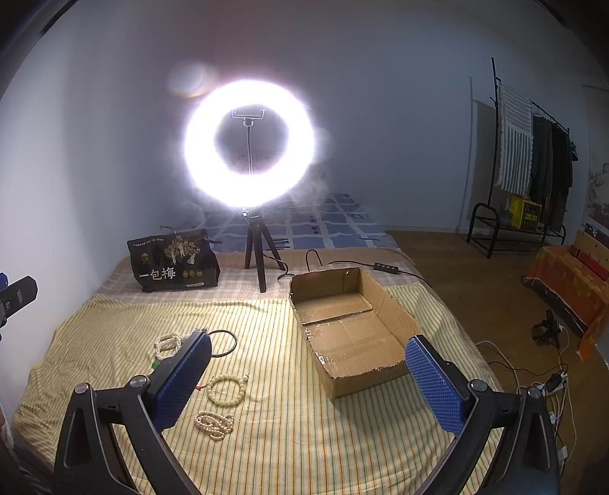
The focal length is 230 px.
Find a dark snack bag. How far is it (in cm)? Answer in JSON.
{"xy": [182, 260], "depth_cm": 52.6}
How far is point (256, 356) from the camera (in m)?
0.371
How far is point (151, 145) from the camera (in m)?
0.768
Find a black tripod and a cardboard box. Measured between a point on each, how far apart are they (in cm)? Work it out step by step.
Black tripod: at (257, 229), depth ≈ 54.3 cm
Cardboard box: at (356, 332), depth ≈ 41.5 cm
Difference in the image plane ≈ 29.6 cm
Depth difference = 54.3 − 41.5 = 12.8 cm
Straight-line distance = √(difference in the image plane² + depth difference²) = √(29.6² + 12.8²) = 32.2 cm
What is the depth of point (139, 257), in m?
0.497
